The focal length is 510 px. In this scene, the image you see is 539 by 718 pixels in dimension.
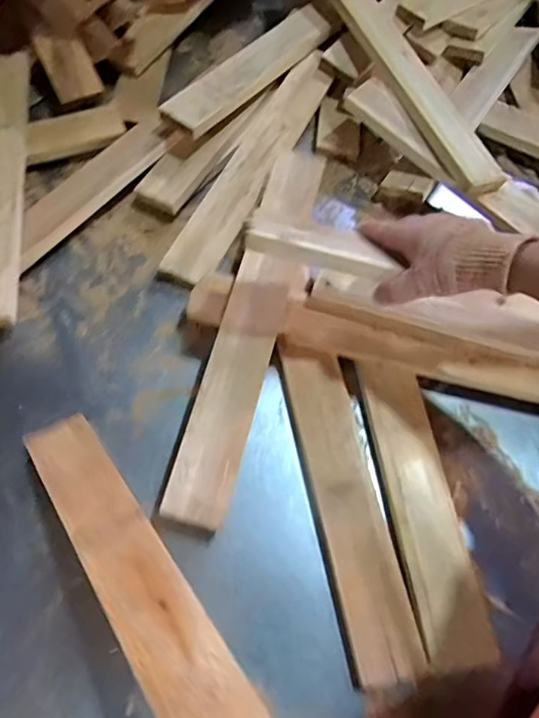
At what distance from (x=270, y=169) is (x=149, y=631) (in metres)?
0.618

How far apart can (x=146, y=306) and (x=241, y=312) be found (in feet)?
0.481

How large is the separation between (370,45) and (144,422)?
716 millimetres

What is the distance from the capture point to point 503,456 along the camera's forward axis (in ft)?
2.101

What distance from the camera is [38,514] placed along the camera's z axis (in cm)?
55.4

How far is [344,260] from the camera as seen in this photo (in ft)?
1.705

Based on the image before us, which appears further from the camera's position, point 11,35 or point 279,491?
point 11,35

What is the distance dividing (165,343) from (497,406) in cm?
44.0

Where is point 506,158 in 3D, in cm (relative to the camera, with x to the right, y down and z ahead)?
(42.2, -35.8, 90.9)

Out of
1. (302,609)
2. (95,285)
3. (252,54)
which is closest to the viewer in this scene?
(302,609)

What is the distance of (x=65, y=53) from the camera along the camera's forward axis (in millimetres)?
812

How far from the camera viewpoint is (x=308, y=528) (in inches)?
22.27

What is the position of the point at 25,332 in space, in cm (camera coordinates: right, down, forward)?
(-31.7, -3.4, 65.7)

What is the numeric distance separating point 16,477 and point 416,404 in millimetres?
475

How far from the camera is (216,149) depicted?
0.793m

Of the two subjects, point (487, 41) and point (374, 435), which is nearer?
point (374, 435)

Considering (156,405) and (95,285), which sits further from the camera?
(95,285)

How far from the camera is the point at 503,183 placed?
76.5cm

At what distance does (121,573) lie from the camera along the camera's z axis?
45.3 centimetres

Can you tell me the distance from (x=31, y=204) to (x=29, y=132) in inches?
4.60

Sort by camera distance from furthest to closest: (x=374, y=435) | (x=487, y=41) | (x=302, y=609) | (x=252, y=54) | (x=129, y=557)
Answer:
(x=487, y=41)
(x=252, y=54)
(x=374, y=435)
(x=302, y=609)
(x=129, y=557)

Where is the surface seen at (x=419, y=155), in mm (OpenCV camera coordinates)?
(227, -308, 772)

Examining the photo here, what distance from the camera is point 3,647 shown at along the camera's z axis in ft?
1.628
